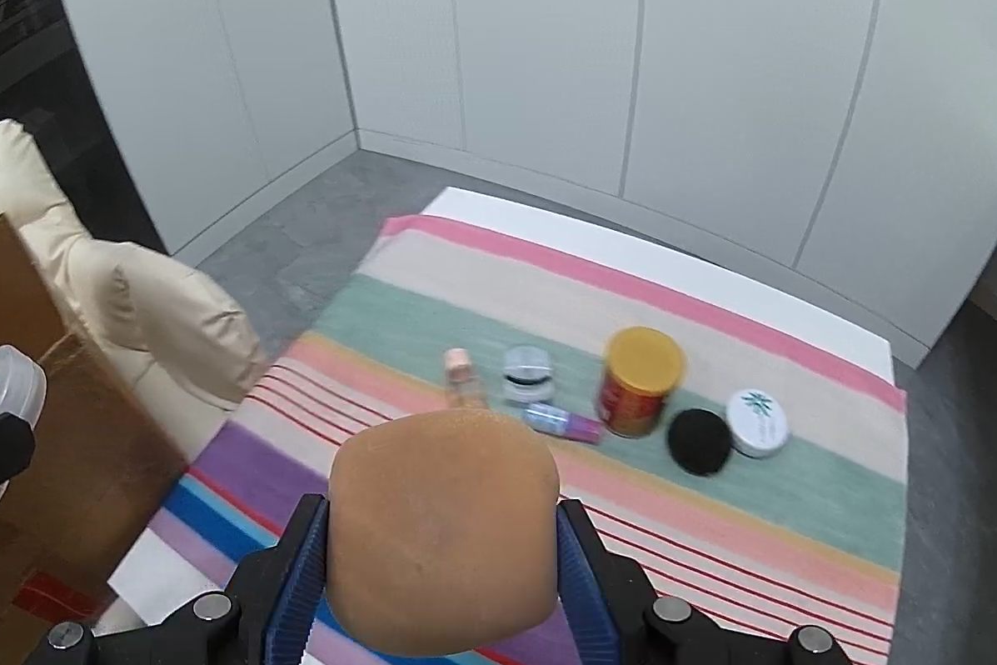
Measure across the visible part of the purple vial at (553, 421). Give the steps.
Actual size ≈ 6.0 cm
Edge pixels: (522, 412), (600, 436)
Size in pixels = sqrt((600 - 522)^2 + (436 - 412)^2) = 82 px
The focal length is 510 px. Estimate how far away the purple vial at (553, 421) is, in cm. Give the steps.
Depth = focal length * actual size / size in pixels = 510 * 6.0 / 82 = 37.3 cm
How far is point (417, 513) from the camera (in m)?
0.112
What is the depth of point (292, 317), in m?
1.145
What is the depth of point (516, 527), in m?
0.108
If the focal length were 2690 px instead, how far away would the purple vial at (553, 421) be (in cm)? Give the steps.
Depth = focal length * actual size / size in pixels = 2690 * 6.0 / 82 = 196.8 cm
